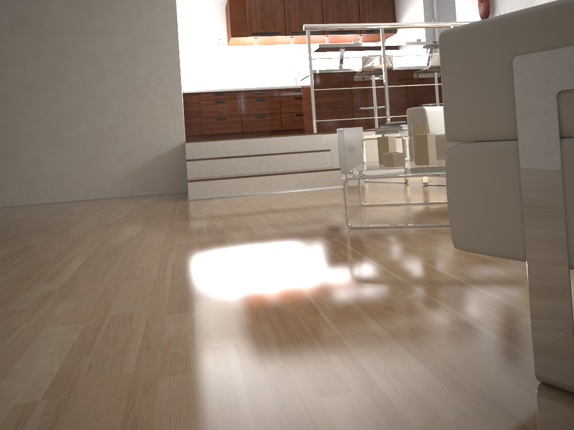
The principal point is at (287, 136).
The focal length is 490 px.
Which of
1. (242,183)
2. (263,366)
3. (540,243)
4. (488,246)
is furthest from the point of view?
(242,183)

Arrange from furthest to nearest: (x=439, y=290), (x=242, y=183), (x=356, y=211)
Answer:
1. (x=242, y=183)
2. (x=356, y=211)
3. (x=439, y=290)

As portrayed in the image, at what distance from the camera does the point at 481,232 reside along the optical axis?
81cm

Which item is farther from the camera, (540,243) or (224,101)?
(224,101)

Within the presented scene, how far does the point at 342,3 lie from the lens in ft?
25.8

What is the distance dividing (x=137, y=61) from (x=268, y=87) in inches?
133

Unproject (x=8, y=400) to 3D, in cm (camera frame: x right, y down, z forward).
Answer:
(-46, 44, 81)

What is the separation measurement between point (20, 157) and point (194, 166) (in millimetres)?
1522

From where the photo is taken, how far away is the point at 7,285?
1547mm

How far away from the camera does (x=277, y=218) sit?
255 centimetres

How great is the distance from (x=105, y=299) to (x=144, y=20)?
3468 mm

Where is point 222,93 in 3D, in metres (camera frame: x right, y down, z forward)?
(-0.98, -0.65, 7.46)

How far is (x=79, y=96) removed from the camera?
4253 millimetres

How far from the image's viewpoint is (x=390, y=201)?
2.90m

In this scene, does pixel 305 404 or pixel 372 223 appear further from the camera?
pixel 372 223

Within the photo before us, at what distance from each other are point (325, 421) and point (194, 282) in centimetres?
82

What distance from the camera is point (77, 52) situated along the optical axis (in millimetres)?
4255

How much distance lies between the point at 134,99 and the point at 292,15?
399 centimetres

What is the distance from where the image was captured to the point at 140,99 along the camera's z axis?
4.35m

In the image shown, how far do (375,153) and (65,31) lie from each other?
303 centimetres

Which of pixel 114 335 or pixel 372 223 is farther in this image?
pixel 372 223

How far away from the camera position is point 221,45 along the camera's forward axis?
8118 millimetres

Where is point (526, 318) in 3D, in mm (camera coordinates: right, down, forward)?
(493, 375, 1010)
